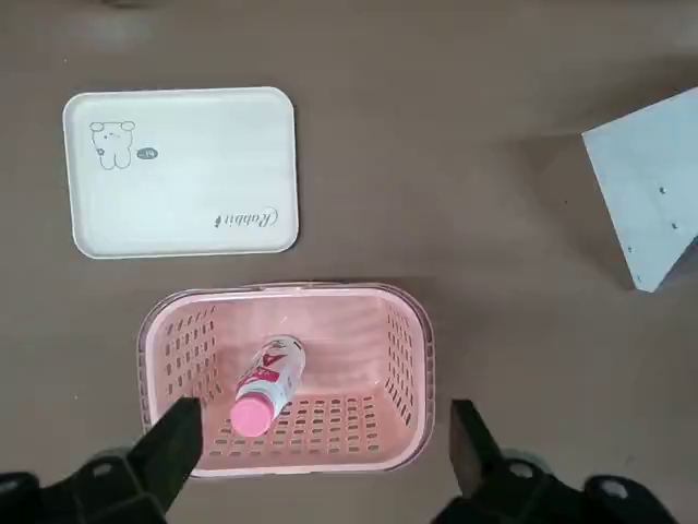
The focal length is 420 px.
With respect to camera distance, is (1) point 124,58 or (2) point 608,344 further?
(2) point 608,344

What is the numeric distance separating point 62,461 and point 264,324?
1.169 feet

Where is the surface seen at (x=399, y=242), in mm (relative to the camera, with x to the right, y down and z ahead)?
(68, -35, 591)

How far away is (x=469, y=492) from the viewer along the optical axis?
4.05 inches

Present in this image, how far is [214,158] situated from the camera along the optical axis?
0.574 metres

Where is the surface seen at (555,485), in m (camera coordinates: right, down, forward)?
(0.047, 0.050, 0.097)

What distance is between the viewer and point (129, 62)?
0.564 meters

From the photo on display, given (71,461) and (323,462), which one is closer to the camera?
(323,462)

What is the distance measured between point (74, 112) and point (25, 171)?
10.6cm

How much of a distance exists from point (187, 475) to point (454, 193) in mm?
525

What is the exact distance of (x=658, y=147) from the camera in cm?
46.4

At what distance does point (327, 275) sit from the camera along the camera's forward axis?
593 millimetres

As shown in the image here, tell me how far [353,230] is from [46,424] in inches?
20.44

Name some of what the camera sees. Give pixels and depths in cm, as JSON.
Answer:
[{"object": "basket", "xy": [424, 350], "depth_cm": 42.7}]

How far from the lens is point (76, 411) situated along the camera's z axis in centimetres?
60.0

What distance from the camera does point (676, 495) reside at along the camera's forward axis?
62.8 centimetres

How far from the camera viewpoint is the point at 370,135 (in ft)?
1.896
